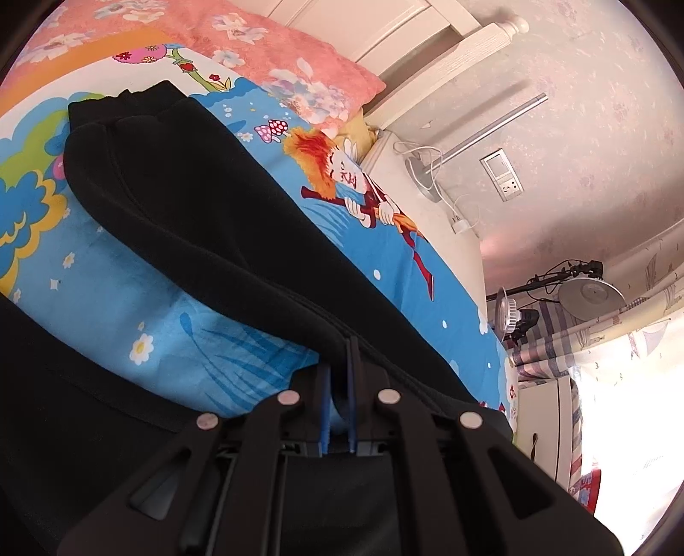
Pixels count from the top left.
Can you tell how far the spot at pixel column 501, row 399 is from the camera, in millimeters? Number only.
487
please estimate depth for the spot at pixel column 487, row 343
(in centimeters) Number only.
50.2
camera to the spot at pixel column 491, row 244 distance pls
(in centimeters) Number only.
87.8
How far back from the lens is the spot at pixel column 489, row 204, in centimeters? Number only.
77.3
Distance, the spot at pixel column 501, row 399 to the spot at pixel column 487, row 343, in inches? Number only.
5.9
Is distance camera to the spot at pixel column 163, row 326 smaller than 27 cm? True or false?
true
